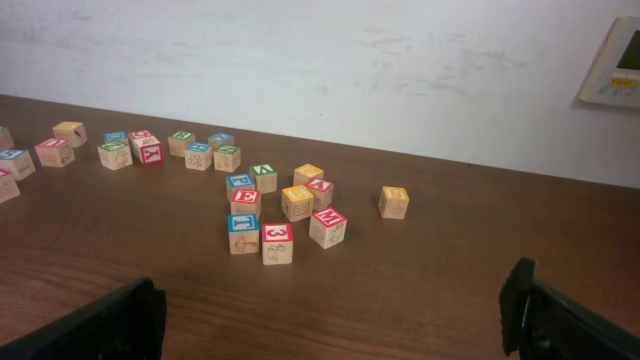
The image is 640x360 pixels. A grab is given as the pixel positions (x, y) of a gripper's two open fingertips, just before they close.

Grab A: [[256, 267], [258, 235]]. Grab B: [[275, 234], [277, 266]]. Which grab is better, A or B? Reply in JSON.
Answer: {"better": "B", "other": "blocked"}

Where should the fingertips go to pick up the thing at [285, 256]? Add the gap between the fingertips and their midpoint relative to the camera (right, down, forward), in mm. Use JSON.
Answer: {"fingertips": [[251, 271], [301, 234]], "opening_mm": 78, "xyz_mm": [-41, 77, 343]}

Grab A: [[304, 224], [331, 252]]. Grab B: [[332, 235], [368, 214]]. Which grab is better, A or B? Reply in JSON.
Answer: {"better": "A", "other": "finger_hits_object"}

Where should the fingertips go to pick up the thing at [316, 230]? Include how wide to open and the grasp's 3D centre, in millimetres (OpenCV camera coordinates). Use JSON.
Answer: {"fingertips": [[300, 228], [353, 235]], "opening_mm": 63, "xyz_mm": [11, 62, 379]}

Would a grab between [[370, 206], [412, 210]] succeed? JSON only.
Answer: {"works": true}

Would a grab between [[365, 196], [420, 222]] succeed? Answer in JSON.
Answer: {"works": true}

